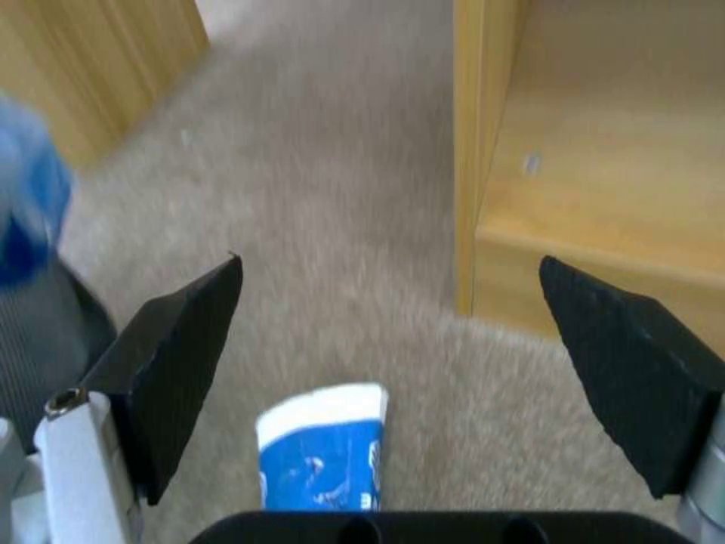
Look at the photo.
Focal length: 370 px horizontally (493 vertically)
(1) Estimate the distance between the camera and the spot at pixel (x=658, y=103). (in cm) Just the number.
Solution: 44.1
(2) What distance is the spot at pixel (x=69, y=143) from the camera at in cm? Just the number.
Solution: 67.0
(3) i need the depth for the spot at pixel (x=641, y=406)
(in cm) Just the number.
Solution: 8.2
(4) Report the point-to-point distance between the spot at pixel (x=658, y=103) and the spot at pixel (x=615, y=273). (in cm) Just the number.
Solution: 21.9
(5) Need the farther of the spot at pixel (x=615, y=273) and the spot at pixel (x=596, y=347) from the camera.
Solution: spot at pixel (x=615, y=273)
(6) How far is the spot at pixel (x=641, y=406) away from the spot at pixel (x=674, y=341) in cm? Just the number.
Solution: 1.3
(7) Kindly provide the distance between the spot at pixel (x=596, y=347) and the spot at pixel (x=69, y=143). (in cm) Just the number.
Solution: 85.7
